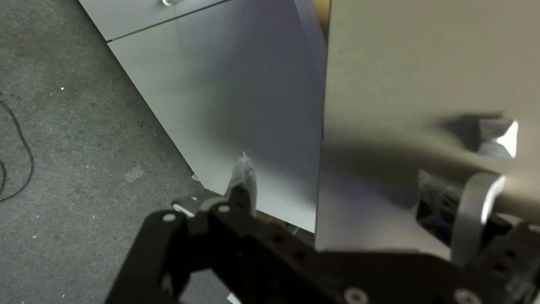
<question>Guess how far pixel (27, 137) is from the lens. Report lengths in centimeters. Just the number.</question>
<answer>84.2</answer>
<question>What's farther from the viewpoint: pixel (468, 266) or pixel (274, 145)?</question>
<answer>pixel (274, 145)</answer>
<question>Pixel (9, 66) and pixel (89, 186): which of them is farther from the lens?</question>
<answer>pixel (89, 186)</answer>
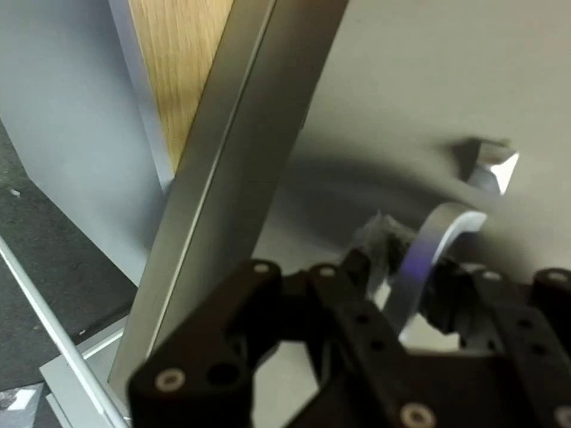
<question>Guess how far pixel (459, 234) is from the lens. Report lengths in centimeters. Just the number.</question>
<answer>16.1</answer>
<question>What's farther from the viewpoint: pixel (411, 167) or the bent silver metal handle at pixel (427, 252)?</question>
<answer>pixel (411, 167)</answer>
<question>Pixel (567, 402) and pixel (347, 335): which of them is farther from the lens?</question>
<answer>pixel (347, 335)</answer>
